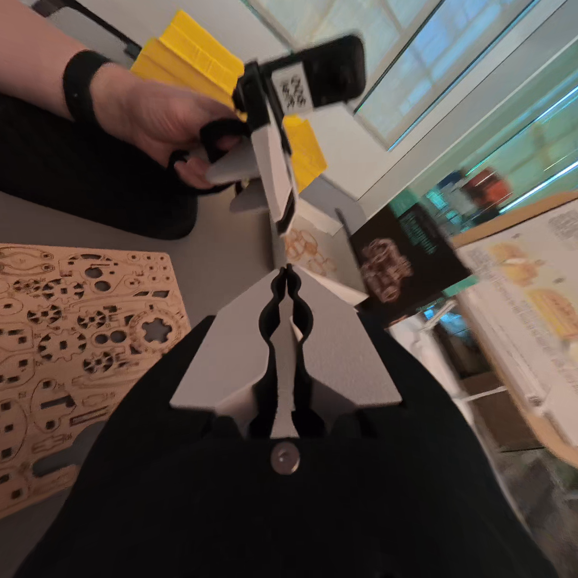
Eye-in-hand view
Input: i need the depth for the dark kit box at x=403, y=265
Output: ~392 mm
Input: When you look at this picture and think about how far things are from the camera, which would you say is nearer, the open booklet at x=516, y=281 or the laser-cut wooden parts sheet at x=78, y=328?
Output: The laser-cut wooden parts sheet
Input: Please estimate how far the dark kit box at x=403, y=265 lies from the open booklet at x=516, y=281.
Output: ~155 mm
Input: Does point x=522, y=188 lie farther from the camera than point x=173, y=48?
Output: Yes
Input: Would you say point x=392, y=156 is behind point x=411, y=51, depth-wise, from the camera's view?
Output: Yes
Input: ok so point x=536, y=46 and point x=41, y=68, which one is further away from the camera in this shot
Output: Point x=536, y=46
